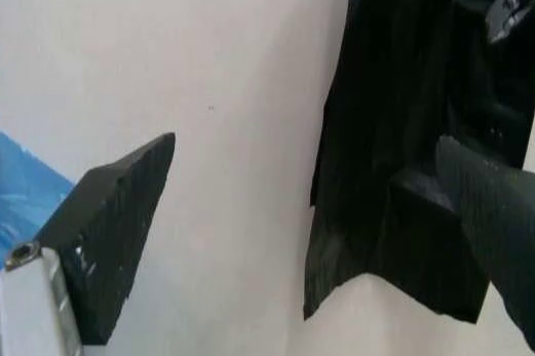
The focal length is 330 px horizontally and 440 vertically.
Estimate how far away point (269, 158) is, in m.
0.488
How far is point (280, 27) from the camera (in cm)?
44.9
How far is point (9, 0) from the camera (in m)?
0.397
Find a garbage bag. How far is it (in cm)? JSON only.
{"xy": [421, 76], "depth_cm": 45.8}
